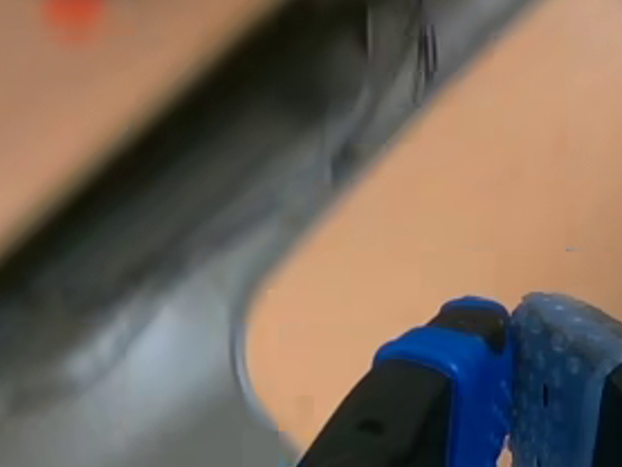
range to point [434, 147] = 33.9 cm
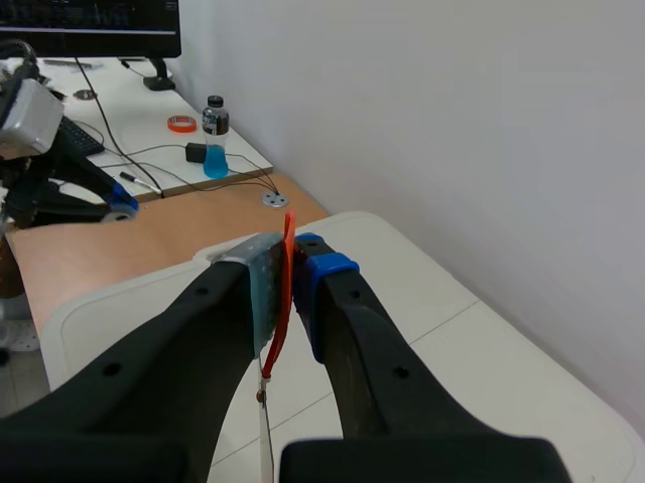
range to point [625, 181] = 52.9 cm
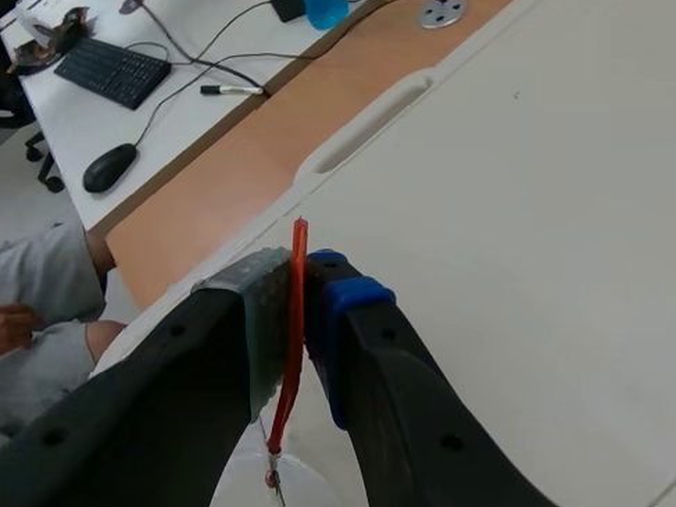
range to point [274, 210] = 36.2 cm
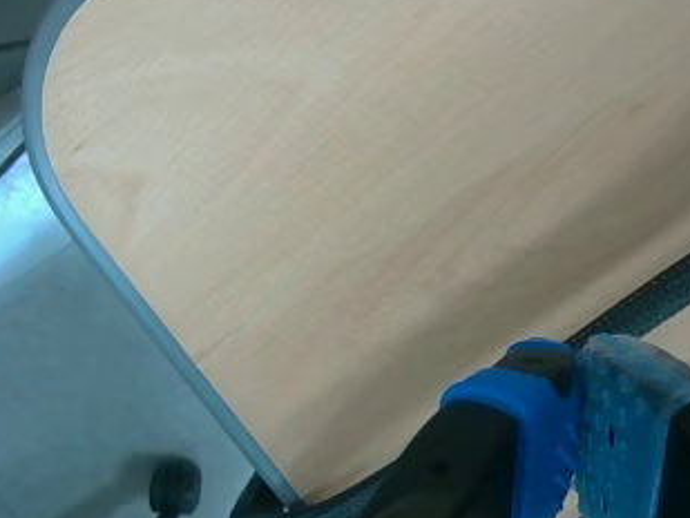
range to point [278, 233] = 29.3 cm
